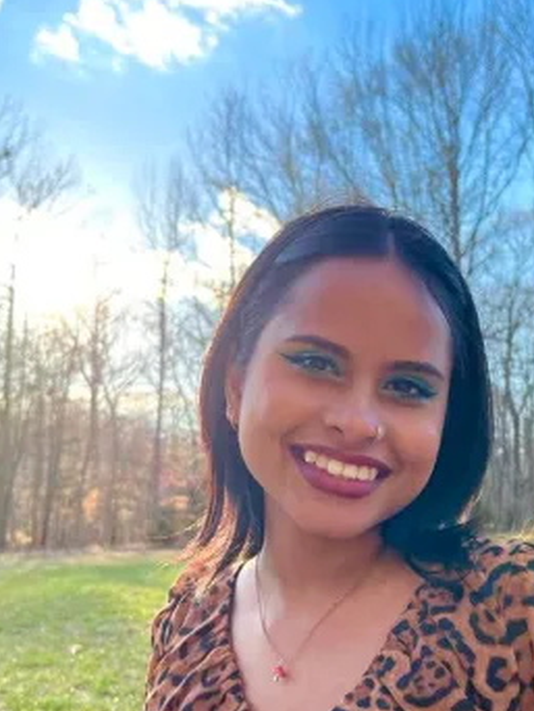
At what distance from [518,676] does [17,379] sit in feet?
93.0

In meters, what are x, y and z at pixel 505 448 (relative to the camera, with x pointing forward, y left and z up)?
(29.41, -8.12, -3.14)

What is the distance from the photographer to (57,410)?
28.8m

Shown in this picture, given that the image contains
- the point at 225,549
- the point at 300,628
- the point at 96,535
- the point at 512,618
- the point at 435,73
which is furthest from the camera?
the point at 96,535

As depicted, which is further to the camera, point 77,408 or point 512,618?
point 77,408

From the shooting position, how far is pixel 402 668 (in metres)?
1.10

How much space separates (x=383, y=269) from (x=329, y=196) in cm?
26

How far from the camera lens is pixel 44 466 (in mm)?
30594

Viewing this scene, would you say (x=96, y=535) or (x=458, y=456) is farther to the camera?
(x=96, y=535)

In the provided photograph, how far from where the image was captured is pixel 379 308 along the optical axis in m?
1.24

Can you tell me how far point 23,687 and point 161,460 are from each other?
792 inches

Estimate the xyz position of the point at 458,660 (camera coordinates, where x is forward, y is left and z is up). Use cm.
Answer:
(108, -24, -38)

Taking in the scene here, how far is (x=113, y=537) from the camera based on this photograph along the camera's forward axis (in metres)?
26.5

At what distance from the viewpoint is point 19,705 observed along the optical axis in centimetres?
655

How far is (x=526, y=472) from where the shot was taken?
32707mm

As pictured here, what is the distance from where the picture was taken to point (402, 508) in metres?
1.27

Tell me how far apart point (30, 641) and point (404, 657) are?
29.5 feet

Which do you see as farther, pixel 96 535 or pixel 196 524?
pixel 96 535

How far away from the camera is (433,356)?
4.07 feet

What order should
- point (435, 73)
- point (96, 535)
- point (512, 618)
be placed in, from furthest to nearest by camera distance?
point (96, 535) → point (435, 73) → point (512, 618)

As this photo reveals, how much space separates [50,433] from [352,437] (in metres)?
28.9

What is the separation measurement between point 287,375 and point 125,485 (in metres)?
31.6

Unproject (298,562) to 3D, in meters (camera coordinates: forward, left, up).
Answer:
(1.37, -0.05, -0.32)
